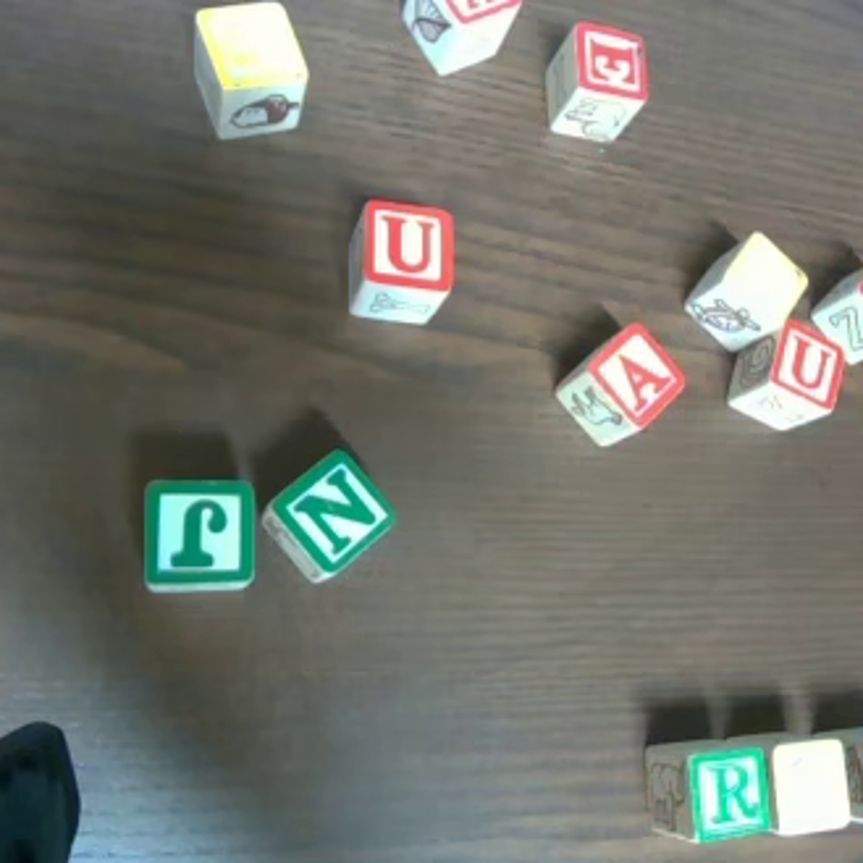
How far should the hand move laterally to line up with the numbered cube at [599, 66]? Tell me briefly.
Answer:
Around 45 millimetres to the right.
Is the red-lettered cube at [402, 258] leftwards compared to the claw?
Answer:
Yep
Along the direction of approach, how far does the red-lettered cube at [402, 258] lie ahead of the tips? Tell me briefly.
Answer:
Approximately 215 millimetres.
Up or down, and how much, to bring the fingers in line with the numbered cube at [599, 66] in the wrist camera picture? Tell me briefly.
Answer:
Should be 69 millimetres up.
After going 400 millimetres forward, am I still short of the numbered cube at [599, 66]?
Answer:
Nope
